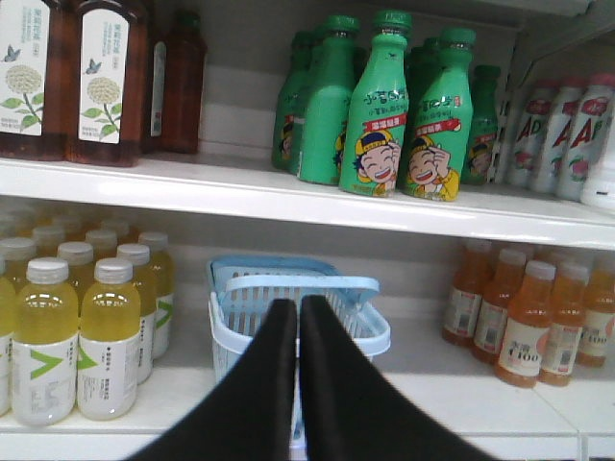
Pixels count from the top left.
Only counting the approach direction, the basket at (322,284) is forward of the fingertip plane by 34.1 cm.
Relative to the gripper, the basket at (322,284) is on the right.
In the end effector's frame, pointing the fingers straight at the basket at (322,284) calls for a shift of 3.4 cm to the right and 18.7 cm down.
